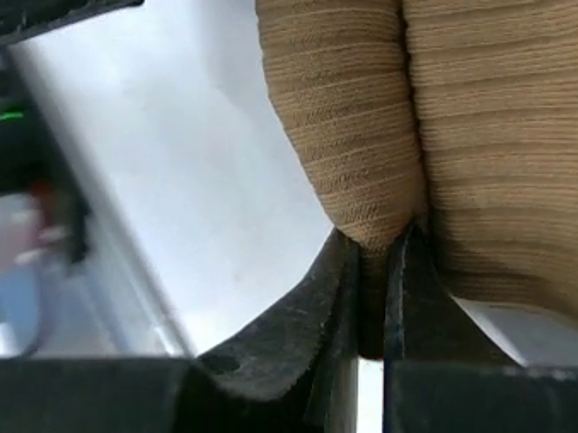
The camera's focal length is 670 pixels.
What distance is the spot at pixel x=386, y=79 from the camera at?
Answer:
around 12.4 centimeters
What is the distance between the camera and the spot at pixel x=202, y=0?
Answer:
around 22.5 centimeters
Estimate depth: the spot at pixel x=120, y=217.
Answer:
around 37.1 centimeters
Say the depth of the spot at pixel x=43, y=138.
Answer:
around 44.9 centimeters
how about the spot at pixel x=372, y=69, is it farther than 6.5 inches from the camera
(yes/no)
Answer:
no
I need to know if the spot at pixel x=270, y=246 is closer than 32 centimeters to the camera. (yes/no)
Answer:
yes
